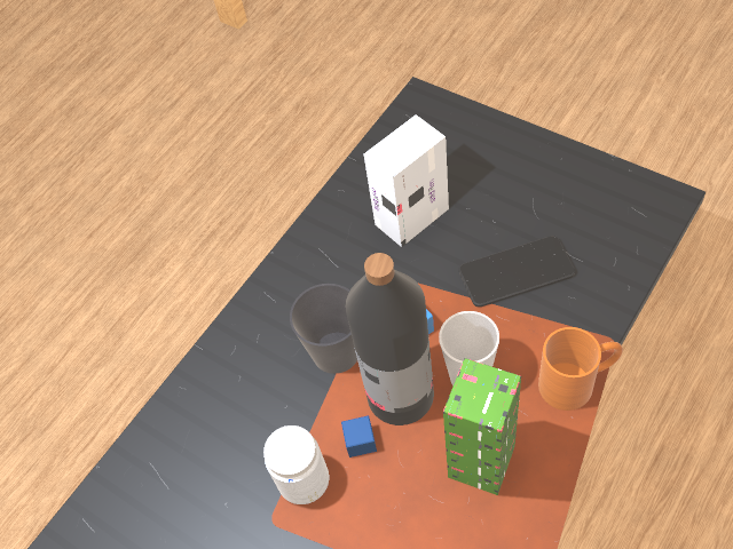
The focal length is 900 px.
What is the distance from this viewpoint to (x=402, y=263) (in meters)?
1.288

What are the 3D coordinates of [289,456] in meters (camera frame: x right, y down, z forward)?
(-0.089, 0.210, 1.033)

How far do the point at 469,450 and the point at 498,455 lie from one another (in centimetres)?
3.7

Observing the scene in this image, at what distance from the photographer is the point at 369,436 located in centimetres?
111.2

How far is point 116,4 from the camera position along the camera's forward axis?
104.64 inches

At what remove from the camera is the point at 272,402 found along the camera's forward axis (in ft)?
3.907

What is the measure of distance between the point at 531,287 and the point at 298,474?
0.425m

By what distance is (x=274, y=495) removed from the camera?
1.121 meters

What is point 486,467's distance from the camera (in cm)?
102.7

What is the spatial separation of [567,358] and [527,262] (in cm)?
16.2

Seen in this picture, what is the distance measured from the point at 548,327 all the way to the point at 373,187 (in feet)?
1.000

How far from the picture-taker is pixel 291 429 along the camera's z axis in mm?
1052

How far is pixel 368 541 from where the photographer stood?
1078 millimetres

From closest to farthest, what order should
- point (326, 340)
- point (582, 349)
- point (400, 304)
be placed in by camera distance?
1. point (400, 304)
2. point (582, 349)
3. point (326, 340)

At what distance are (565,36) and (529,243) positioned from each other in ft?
4.276

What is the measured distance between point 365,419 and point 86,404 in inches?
40.37

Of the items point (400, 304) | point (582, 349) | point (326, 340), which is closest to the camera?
point (400, 304)

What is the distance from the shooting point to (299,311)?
3.807 feet

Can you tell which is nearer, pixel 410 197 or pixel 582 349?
pixel 582 349

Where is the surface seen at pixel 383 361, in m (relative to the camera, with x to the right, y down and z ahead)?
(0.019, 0.098, 1.005)

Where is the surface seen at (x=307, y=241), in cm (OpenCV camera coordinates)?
(-8.7, -4.8, 132.6)
